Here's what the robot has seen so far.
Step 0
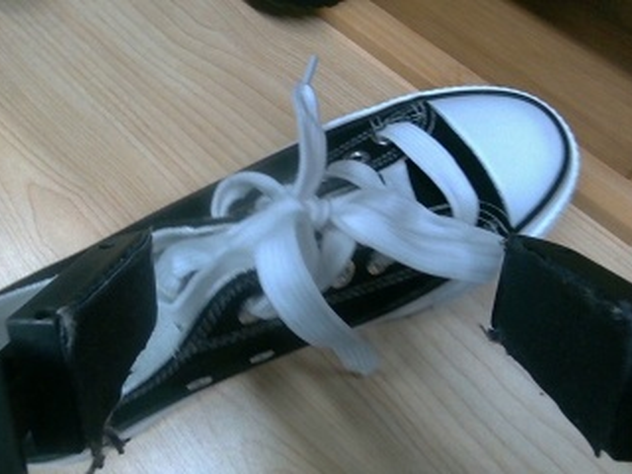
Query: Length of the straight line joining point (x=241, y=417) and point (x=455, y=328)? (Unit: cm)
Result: About 9.7 cm, straight-line.
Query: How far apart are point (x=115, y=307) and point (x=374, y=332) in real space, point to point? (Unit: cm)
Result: Looks like 13.1 cm.
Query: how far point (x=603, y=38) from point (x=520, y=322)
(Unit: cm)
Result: About 22.8 cm, straight-line.
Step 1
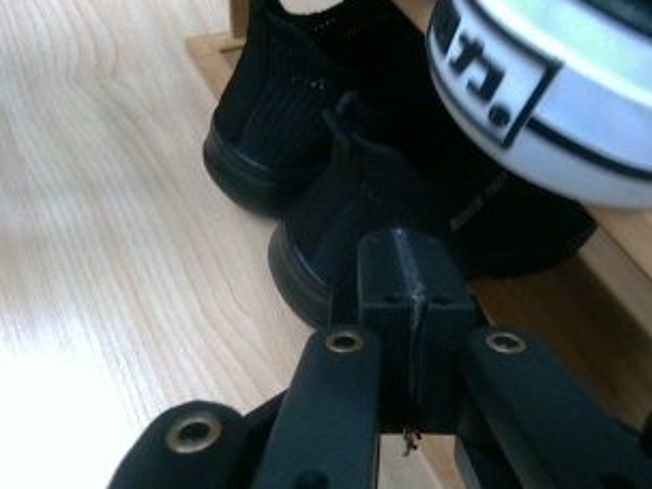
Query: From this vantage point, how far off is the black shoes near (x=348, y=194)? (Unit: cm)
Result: About 19.9 cm from the camera.
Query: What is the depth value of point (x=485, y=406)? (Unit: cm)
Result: Depth: 6.5 cm.
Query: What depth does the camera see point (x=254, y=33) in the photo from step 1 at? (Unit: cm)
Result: Around 21.6 cm.
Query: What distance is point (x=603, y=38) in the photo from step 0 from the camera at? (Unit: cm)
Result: Somewhere near 24.4 cm.
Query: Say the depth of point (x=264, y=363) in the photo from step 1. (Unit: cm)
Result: 25.8 cm.
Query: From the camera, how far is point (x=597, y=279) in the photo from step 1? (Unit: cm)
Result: It's 30.9 cm away.
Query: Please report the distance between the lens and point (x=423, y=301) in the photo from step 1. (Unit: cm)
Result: Close to 8.1 cm.
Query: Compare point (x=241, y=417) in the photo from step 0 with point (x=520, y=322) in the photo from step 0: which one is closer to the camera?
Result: Pretty sure it's point (x=520, y=322) in the photo from step 0.
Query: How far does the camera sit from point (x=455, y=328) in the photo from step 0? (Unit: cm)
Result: I'd say 19.0 cm.
